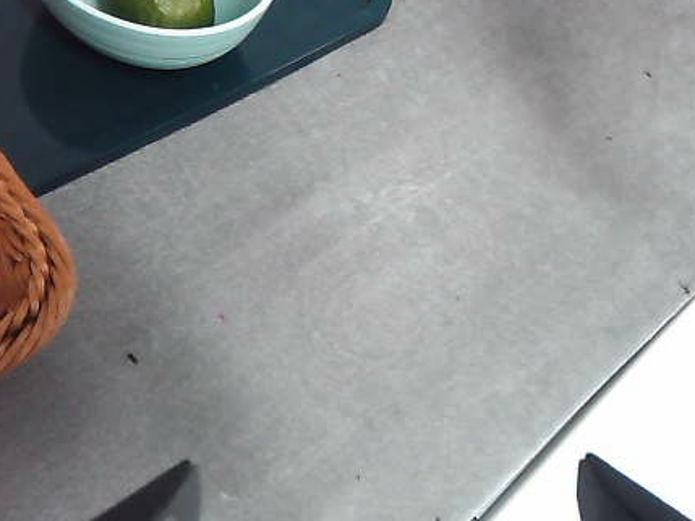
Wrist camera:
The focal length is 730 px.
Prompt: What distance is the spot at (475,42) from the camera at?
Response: 469 millimeters, roughly.

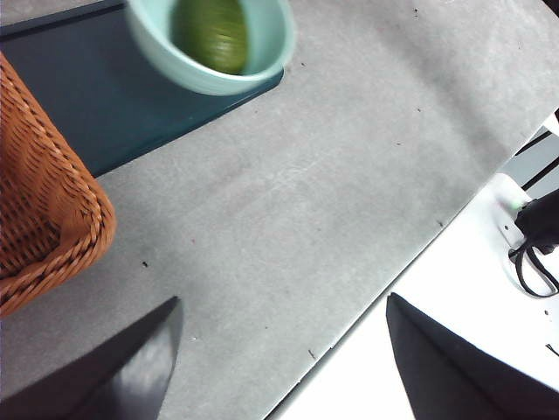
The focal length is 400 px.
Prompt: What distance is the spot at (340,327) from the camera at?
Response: 357 millimeters, roughly.

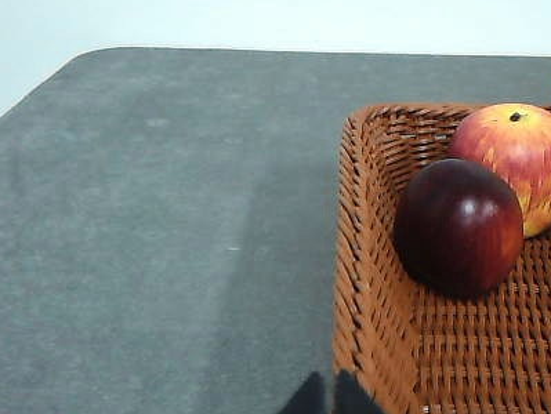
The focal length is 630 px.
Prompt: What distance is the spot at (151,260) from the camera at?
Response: 368 millimeters, roughly.

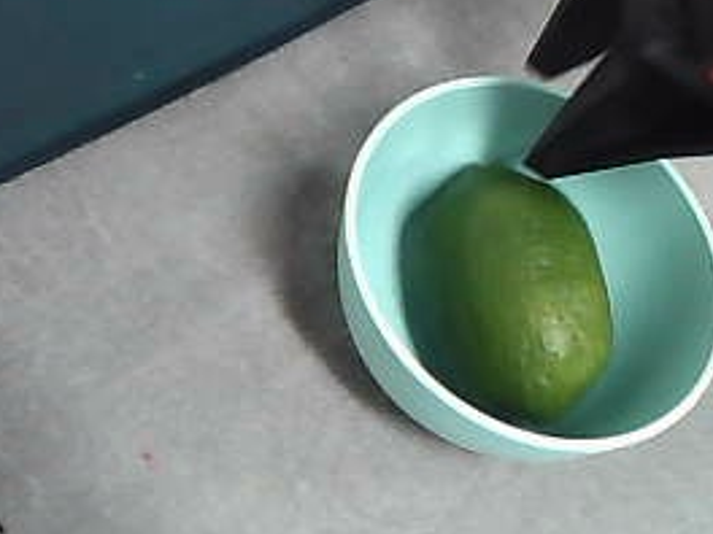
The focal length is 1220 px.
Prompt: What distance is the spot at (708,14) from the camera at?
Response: 327 millimeters, roughly.

